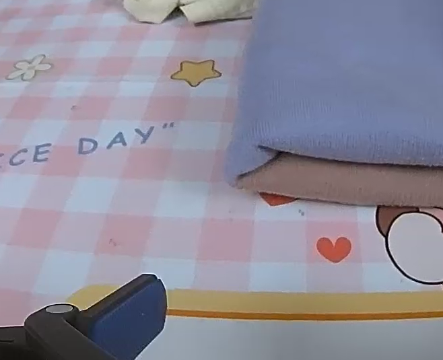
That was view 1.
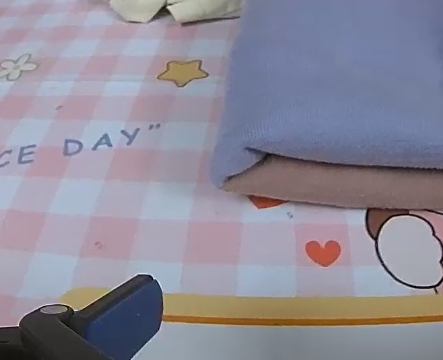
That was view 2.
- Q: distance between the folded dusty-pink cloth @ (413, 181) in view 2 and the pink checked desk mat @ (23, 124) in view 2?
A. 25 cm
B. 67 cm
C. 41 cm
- A
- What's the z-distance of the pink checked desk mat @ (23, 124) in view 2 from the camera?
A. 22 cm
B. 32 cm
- B
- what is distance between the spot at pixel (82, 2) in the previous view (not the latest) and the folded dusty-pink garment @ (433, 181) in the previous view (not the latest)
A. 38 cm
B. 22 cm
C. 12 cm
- A
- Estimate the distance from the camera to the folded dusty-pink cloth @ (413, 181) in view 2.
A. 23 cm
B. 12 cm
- A
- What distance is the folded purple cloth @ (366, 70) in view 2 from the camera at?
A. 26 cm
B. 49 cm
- A
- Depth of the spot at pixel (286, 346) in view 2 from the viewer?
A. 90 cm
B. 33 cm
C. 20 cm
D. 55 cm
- C
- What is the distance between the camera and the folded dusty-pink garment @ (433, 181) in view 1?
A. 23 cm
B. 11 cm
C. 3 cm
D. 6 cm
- A
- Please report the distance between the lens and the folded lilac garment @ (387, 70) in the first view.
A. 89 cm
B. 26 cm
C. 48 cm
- B
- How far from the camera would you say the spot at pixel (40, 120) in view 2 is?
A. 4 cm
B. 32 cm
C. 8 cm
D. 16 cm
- B
